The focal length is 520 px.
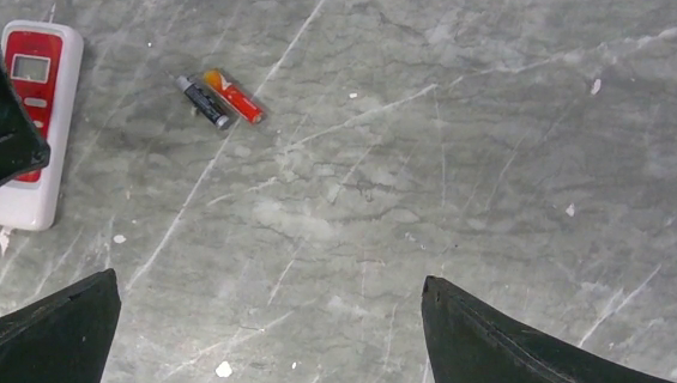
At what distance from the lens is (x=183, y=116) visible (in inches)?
12.62

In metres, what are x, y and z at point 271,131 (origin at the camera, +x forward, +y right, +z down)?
(0.313, -0.041, -0.036)

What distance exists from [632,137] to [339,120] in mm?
155

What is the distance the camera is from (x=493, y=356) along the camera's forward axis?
9.8 centimetres

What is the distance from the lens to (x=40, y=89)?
0.32 metres

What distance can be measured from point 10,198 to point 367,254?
22.9cm

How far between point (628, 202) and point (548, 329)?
0.08 meters

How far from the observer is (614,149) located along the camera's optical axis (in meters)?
0.29

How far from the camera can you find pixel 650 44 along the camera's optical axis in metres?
0.29

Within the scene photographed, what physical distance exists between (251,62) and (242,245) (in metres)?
0.11

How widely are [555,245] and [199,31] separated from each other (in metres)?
0.24

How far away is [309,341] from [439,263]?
0.09m

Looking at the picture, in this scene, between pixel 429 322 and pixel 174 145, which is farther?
pixel 174 145

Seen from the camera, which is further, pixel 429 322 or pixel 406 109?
pixel 406 109

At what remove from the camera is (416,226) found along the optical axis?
300mm

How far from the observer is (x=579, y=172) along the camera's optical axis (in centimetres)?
29.2

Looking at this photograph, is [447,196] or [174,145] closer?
[447,196]

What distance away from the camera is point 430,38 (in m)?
0.30

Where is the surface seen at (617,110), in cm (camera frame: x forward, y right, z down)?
(29.2, 14.7, -4.2)

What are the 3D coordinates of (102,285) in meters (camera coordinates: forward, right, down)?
(0.130, -0.062, 0.025)

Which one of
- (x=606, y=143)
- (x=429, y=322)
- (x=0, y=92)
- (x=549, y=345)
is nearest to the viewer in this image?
(x=549, y=345)

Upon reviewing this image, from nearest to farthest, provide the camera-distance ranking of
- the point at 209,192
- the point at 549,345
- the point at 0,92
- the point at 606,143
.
the point at 549,345, the point at 0,92, the point at 606,143, the point at 209,192

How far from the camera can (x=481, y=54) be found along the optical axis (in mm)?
302
